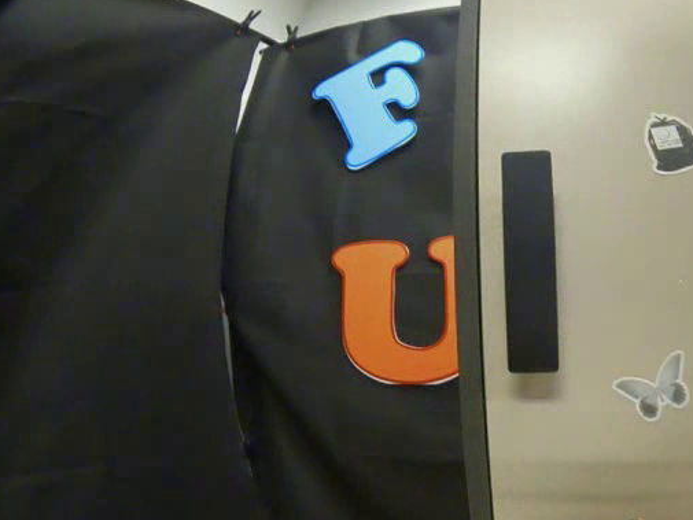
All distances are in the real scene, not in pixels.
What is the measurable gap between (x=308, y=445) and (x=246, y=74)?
93.6 centimetres

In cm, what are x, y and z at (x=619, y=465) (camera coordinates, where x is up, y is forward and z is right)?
(-14.0, 19.5, 15.5)

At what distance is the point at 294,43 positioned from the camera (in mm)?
1049

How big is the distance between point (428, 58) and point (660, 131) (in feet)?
2.53

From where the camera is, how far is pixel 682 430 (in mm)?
180

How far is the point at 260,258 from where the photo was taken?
0.90 meters

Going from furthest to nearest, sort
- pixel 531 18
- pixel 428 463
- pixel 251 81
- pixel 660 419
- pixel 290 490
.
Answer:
pixel 251 81 → pixel 290 490 → pixel 428 463 → pixel 531 18 → pixel 660 419

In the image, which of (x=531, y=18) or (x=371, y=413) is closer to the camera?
(x=531, y=18)

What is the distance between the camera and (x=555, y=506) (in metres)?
0.21

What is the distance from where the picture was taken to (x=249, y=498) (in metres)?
0.80

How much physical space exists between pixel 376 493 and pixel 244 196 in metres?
0.73

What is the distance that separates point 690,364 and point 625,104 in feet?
0.64

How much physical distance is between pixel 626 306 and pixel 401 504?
0.69 m

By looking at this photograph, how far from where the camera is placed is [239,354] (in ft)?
2.89

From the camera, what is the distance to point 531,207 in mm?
221

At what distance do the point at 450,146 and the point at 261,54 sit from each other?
2.129ft

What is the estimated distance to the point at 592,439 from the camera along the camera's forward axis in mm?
206

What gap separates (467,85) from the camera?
0.934ft

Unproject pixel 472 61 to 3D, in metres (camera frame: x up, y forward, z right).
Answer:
(0.169, 0.287, 0.074)

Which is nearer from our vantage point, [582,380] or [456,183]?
[582,380]

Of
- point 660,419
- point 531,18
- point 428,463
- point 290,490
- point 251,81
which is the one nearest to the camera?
point 660,419

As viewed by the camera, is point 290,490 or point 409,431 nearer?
point 409,431

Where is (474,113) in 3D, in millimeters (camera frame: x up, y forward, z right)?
(115, 277, 76)
